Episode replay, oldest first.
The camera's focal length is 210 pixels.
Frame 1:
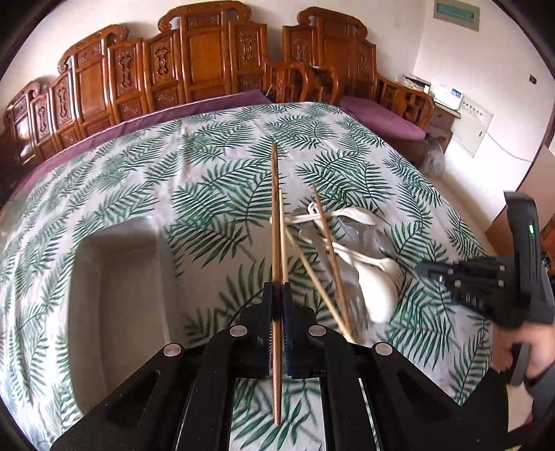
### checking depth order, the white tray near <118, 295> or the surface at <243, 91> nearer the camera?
That's the white tray near <118, 295>.

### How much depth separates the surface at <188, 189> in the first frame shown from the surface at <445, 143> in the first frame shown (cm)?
The surface at <445, 143> in the first frame shown is 88.4cm farther back.

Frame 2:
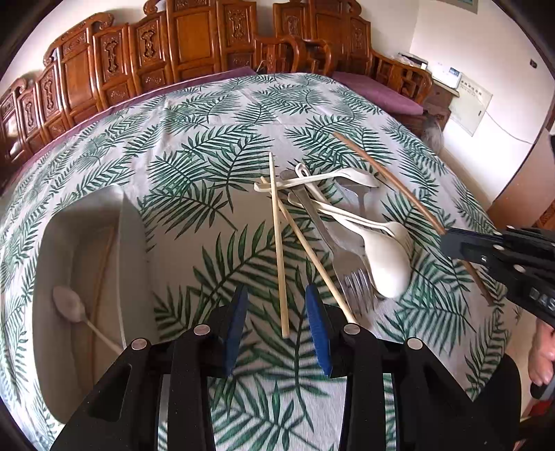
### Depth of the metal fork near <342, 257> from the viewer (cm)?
I'd say 17.1cm.

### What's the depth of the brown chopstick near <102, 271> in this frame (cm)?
The depth is 16.3cm.

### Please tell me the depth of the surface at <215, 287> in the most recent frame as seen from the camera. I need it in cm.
The surface at <215, 287> in the most recent frame sits about 16.9cm away.

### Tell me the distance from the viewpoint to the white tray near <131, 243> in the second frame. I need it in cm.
Its depth is about 14.8cm.

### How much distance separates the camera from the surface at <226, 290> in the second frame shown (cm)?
I'd estimate 16.9cm.

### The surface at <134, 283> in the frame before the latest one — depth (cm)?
The depth is 20.9cm.

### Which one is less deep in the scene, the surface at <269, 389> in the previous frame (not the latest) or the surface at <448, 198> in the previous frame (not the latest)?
The surface at <269, 389> in the previous frame (not the latest), I think.

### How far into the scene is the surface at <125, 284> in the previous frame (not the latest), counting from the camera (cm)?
About 20.5cm.

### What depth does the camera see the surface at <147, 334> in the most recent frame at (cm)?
12.3cm or so.

